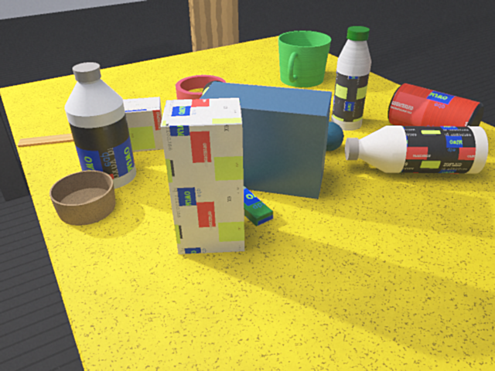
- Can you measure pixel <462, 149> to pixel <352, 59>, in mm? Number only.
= 200
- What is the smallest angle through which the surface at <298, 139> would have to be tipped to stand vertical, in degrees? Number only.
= 0
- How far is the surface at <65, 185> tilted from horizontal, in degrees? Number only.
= 87
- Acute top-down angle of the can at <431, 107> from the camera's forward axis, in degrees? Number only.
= 49
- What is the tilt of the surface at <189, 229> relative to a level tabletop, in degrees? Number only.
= 90
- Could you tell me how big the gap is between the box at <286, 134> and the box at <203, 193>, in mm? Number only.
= 59
